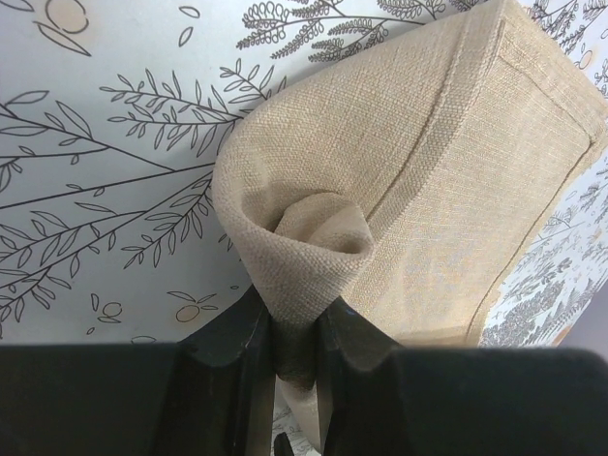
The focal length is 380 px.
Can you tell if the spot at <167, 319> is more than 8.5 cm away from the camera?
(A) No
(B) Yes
(B) Yes
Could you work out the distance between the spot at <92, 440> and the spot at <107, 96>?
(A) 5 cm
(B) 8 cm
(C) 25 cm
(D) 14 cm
(B) 8 cm
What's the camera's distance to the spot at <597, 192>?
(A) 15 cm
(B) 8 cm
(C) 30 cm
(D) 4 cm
(C) 30 cm
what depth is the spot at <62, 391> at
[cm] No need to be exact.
3 cm.
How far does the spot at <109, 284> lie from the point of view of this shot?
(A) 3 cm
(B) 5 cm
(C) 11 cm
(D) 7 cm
(C) 11 cm
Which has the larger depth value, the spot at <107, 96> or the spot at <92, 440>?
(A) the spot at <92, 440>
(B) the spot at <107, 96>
(B) the spot at <107, 96>
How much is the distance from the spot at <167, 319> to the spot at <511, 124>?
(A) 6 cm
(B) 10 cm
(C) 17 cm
(C) 17 cm
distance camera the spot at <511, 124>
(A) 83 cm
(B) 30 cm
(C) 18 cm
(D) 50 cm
(C) 18 cm
